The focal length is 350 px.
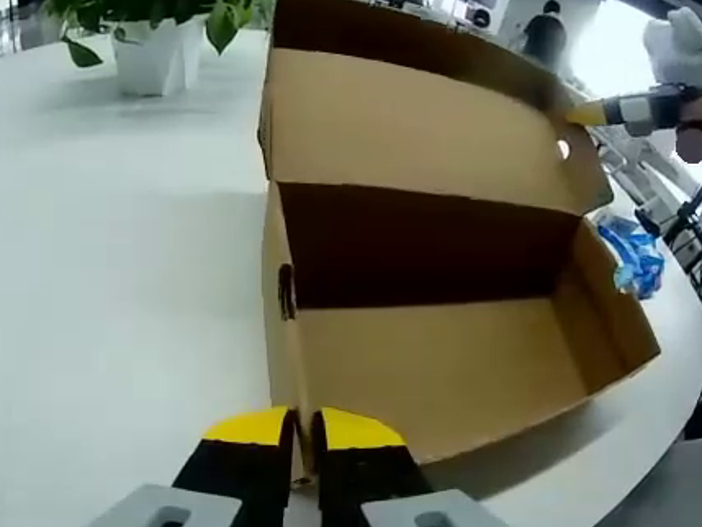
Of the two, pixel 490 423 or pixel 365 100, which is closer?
pixel 490 423

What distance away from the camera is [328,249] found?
218mm

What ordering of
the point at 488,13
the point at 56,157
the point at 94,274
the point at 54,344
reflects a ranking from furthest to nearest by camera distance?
the point at 488,13
the point at 56,157
the point at 94,274
the point at 54,344

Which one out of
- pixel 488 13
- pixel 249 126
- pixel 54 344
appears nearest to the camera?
pixel 54 344

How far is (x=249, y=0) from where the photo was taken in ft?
1.258

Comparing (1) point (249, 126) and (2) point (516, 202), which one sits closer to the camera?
(2) point (516, 202)

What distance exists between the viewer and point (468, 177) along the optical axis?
0.228 meters

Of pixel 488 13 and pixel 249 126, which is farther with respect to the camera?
pixel 488 13

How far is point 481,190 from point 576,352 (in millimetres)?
192

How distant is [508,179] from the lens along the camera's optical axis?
245mm

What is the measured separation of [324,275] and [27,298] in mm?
232

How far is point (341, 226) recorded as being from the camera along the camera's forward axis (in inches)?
8.22

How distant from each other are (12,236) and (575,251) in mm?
533

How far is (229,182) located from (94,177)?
14.9cm

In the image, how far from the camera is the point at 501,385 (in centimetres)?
23.0

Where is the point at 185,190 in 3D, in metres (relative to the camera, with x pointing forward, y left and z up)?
(0.295, 0.155, 0.069)

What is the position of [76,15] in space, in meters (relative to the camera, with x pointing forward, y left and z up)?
(0.238, 0.330, 0.312)

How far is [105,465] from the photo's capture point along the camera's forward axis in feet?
0.434

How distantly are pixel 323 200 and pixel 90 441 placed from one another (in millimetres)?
201

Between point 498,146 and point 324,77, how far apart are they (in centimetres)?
15.1

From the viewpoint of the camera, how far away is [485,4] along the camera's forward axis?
2.665 m

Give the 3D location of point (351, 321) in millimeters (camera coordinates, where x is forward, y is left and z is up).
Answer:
(234, 0, -40)

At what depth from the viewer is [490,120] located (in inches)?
10.70
